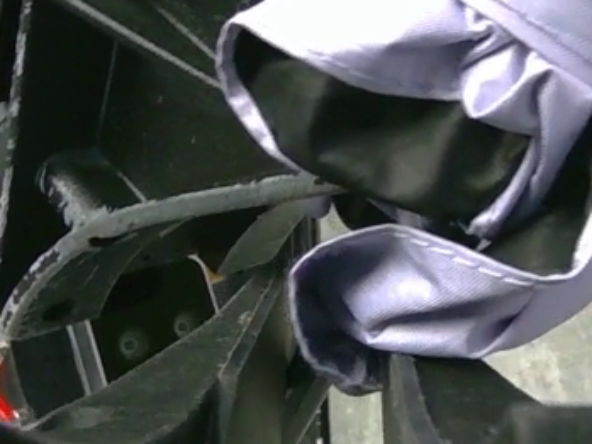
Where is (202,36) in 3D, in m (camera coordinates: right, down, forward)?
(-0.015, -0.030, 0.118)

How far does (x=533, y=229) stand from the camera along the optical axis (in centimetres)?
8.6

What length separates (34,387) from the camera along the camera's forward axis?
0.20 meters

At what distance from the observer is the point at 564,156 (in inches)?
3.18

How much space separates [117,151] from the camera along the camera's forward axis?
145 millimetres

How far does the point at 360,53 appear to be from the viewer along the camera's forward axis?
0.08 m

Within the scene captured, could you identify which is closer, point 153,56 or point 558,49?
point 558,49

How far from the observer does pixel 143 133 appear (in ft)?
0.46

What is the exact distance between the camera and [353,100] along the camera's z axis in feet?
0.27

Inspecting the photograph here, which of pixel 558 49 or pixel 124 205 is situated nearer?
pixel 558 49

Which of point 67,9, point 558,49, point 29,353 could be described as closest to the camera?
point 558,49

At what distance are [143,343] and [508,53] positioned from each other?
16.1 centimetres

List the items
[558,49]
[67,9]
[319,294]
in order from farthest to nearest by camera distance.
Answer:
[67,9]
[319,294]
[558,49]

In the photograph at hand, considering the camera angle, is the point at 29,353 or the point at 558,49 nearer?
the point at 558,49

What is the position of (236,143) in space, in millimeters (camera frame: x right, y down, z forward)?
(-10, -13, 124)

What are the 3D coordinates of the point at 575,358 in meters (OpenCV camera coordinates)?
(0.163, 0.080, 0.420)

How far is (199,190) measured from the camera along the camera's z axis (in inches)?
5.21

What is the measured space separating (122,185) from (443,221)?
0.07 m

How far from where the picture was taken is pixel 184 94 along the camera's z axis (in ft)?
0.42

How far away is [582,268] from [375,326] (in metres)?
0.03

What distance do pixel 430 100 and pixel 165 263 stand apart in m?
0.13

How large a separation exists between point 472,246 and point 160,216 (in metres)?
0.06
